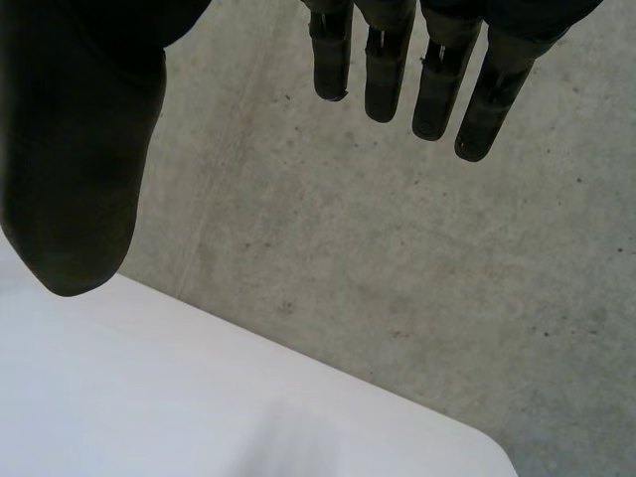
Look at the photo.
Question: Where along the depth axis is pixel 291,308, counting from the camera in cm? Roughly is fine.
Answer: Approximately 73cm.

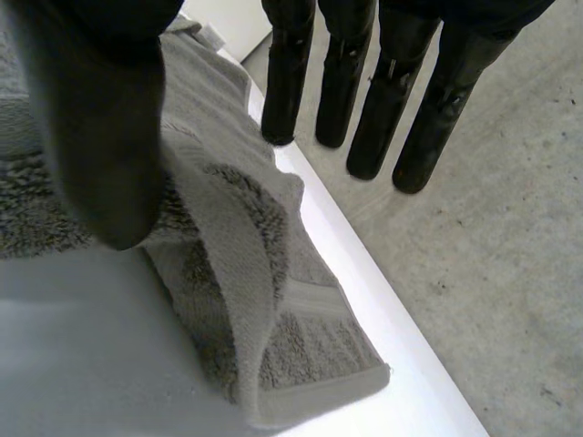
Question: Where along the depth axis is pixel 534,125, counting from the camera in cm? Roughly is fine.
Answer: Approximately 61cm.

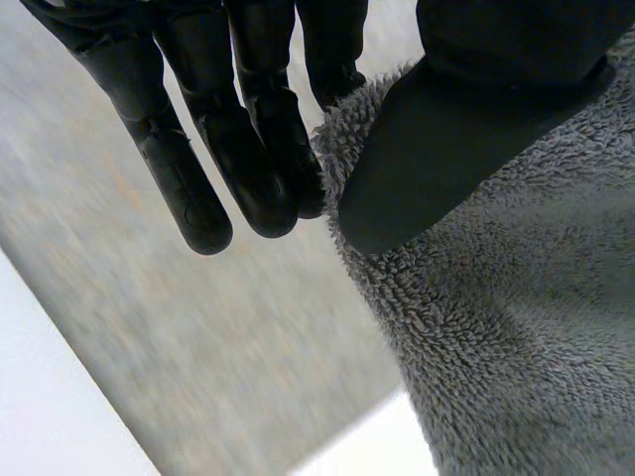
Question: Where along the depth axis is pixel 78,250, counting from the camera in cm? Roughly is fine.
Answer: Approximately 66cm.

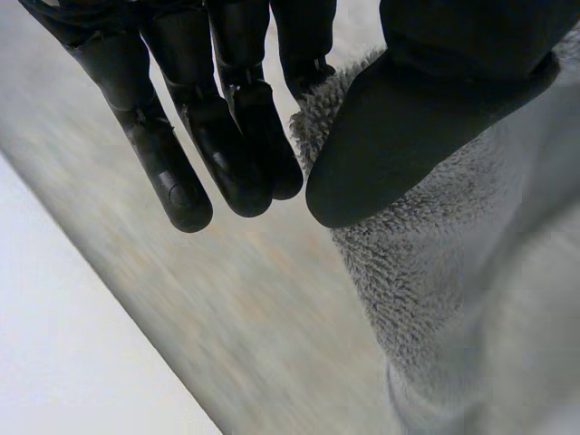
Question: Where along the depth axis is pixel 550,420, counting from the camera in cm? Roughly is fine.
Answer: Approximately 47cm.

